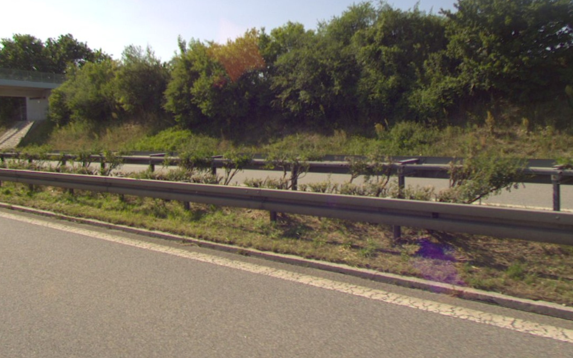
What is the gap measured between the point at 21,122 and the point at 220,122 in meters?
38.0

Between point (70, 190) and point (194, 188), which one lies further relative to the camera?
point (70, 190)

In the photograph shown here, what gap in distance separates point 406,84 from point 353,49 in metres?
3.77

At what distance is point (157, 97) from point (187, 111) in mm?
5041

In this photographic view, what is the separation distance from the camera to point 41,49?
71032 mm

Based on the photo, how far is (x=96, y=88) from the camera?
159 ft

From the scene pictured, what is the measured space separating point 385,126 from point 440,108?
2.93m

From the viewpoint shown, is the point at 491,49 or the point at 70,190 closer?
the point at 70,190

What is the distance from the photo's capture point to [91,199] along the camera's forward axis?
11102mm

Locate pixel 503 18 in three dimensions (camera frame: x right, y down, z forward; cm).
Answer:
(919, -662, 2251)

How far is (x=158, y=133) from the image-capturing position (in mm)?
38443

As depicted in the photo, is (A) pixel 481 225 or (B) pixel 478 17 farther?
(B) pixel 478 17

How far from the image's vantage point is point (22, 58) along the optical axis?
66361 mm

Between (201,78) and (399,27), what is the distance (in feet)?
50.6

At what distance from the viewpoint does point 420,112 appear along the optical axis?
25355 mm

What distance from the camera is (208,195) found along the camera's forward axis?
26.8ft

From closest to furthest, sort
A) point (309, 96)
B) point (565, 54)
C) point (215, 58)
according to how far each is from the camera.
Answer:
point (565, 54), point (309, 96), point (215, 58)

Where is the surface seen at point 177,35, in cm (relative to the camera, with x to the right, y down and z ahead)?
(-991, -1268, 4754)

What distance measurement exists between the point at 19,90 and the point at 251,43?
117ft

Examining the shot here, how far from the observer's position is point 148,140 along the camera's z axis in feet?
126

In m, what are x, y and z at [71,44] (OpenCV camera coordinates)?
(-30.65, -18.50, 74.03)

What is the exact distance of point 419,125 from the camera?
989 inches

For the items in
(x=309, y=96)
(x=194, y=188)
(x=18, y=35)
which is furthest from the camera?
(x=18, y=35)
